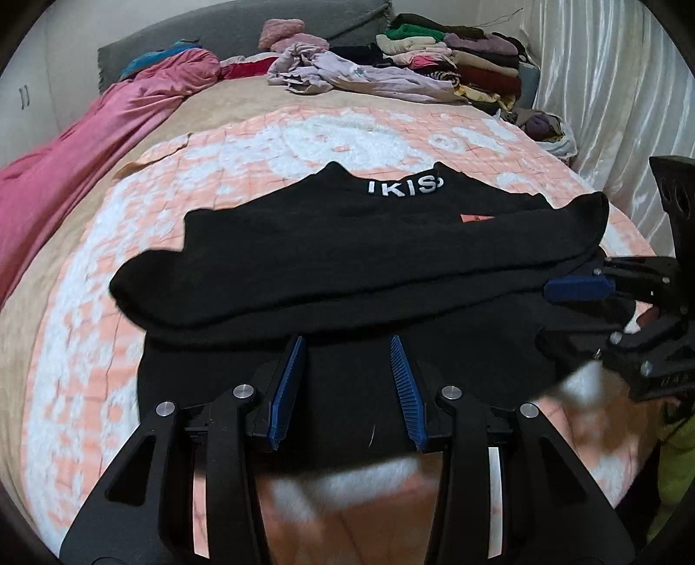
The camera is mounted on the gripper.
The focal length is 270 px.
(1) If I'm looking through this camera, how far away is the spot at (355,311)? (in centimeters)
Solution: 14.2 cm
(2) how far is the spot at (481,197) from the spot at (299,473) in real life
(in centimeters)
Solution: 29.7 cm
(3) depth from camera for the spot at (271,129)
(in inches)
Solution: 16.2 in
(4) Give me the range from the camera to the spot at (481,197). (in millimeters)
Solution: 260 mm
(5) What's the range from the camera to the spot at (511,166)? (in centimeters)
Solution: 37.0 cm
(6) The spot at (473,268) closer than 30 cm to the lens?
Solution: yes
